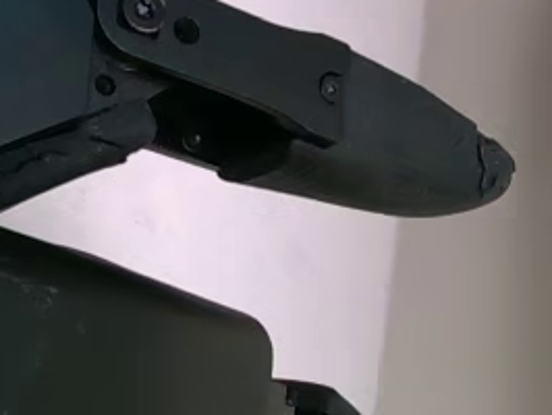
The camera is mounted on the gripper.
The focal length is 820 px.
> Pixel (507, 386) — depth?
Approximately 0.859m
> Pixel (125, 3) — depth?
Approximately 0.088m
> Pixel (86, 34) — depth?
Approximately 0.088m
> Pixel (287, 322) — depth?
Approximately 0.469m
> Pixel (515, 227) — depth?
Approximately 0.955m
